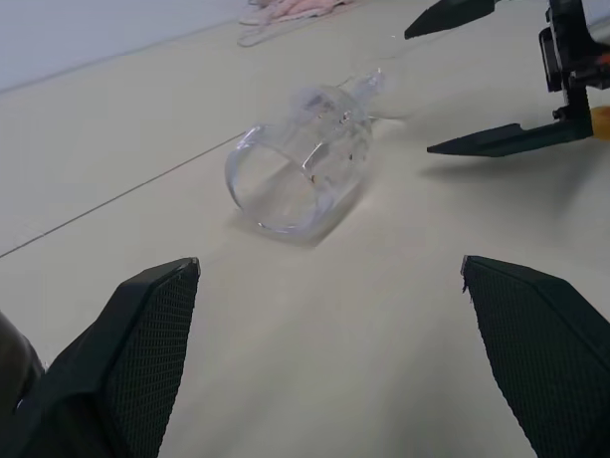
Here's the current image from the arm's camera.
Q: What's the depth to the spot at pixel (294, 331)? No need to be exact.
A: approximately 18 centimeters
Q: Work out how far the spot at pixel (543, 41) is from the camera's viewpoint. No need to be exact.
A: approximately 23 centimeters
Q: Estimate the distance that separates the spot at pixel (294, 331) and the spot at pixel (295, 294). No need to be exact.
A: approximately 2 centimeters
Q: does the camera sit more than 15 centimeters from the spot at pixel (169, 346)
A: no
